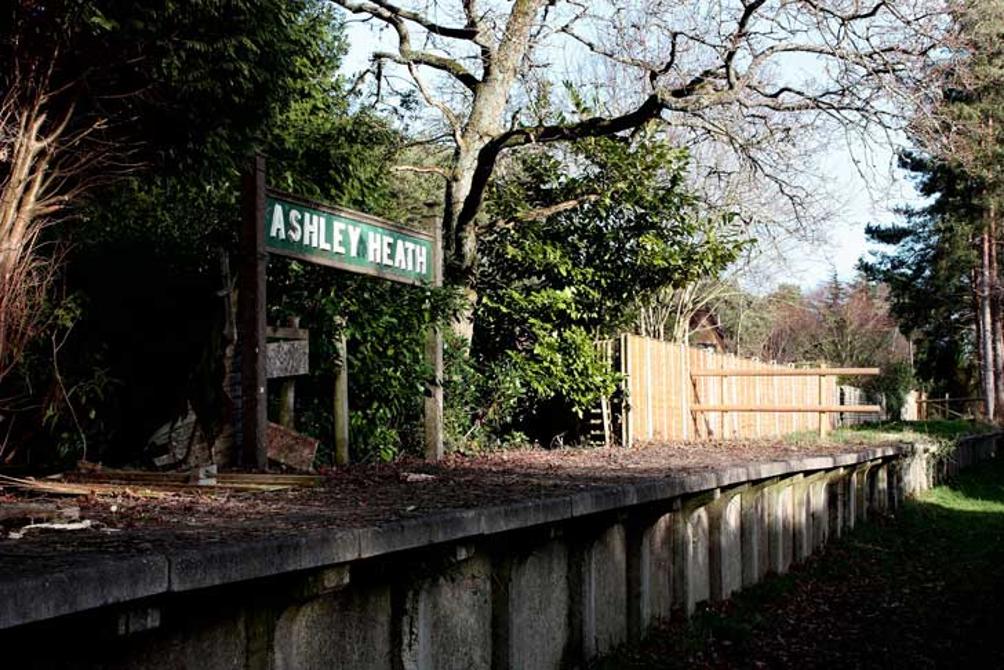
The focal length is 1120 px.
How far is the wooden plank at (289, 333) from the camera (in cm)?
777.7
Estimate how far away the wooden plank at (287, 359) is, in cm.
767.6
